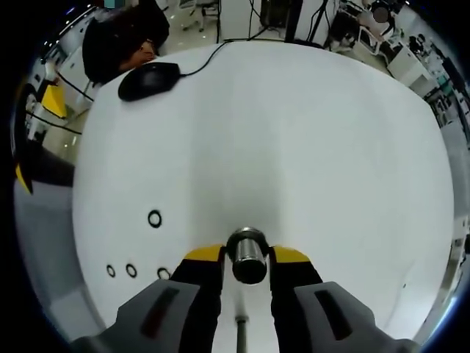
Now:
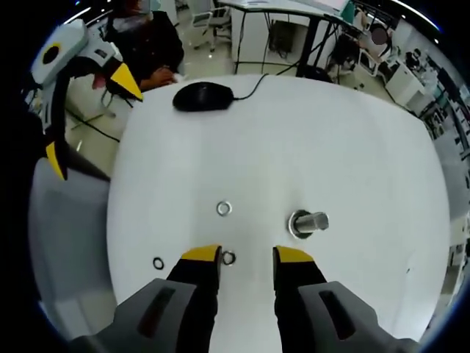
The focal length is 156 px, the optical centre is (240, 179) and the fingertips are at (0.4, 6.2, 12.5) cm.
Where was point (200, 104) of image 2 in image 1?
[144, 89]
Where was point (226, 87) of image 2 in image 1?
[173, 63]
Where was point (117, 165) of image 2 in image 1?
[78, 170]
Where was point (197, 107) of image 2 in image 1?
[142, 93]
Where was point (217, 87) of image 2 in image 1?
[164, 66]
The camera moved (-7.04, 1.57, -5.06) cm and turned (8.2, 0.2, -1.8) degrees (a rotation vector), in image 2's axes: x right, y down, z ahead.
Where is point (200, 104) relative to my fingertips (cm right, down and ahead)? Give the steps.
Match in image 1: (144, 89)
Lens distortion: too large to triangulate
Depth by eye ~ 22.7 cm
Right of the camera ~ -6.6 cm
Down from the camera ~ -12.3 cm
From the fingertips = (right, down, depth) - fingertips = (-6.6, -12.3, 22.7) - (0.4, 6.2, 12.5) = (-7.0, -18.5, 10.2) cm
Between the fingers? no
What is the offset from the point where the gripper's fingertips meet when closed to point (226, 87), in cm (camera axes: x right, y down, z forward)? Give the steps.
Match in image 1: (173, 63)
Lens distortion: too large to triangulate
Depth by eye ~ 23.6 cm
Right of the camera ~ -2.4 cm
Down from the camera ~ -16.0 cm
From the fingertips = (right, down, depth) - fingertips = (-2.4, -16.0, 23.6) - (0.4, 6.2, 12.5) = (-2.8, -22.2, 11.1) cm
Between the fingers? no
